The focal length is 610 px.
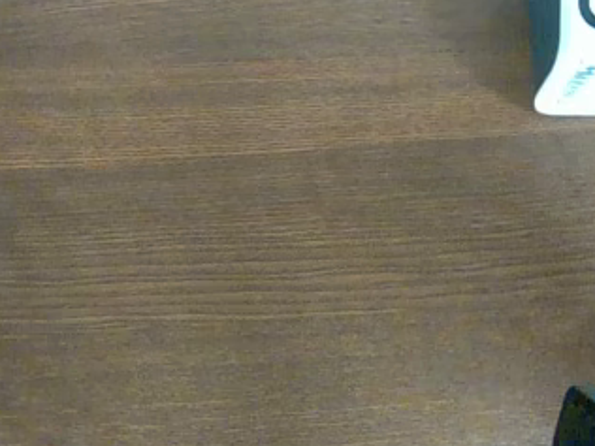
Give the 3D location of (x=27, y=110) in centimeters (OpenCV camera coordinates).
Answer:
(-17.9, -7.5, 39.2)

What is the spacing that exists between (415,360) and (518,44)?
22.4cm

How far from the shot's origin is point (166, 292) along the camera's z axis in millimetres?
365

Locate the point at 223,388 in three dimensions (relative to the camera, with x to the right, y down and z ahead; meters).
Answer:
(-0.043, 0.095, 0.352)

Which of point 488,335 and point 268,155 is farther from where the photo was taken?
point 268,155

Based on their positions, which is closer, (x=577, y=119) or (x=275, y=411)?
(x=275, y=411)

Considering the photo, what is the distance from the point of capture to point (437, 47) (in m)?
0.415

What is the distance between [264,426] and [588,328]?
19.8cm

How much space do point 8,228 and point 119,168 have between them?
0.257 feet

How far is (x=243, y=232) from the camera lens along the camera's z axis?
0.377m

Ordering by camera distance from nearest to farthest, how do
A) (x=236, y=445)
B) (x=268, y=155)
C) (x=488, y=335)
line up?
(x=236, y=445), (x=488, y=335), (x=268, y=155)

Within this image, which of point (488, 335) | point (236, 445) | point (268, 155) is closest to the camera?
point (236, 445)

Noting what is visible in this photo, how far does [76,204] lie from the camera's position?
37.7 cm

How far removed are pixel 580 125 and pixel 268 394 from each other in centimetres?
26.2

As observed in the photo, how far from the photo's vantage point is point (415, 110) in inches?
15.86

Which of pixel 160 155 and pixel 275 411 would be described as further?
pixel 160 155

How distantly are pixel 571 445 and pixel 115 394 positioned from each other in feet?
0.982

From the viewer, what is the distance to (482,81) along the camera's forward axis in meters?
0.410

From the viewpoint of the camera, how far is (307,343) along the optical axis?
14.20 inches

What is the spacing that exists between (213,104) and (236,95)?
0.053 ft

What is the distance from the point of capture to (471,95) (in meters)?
0.407

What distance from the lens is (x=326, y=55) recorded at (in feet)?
1.348

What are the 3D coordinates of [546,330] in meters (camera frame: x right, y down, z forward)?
(0.145, 0.063, 0.368)
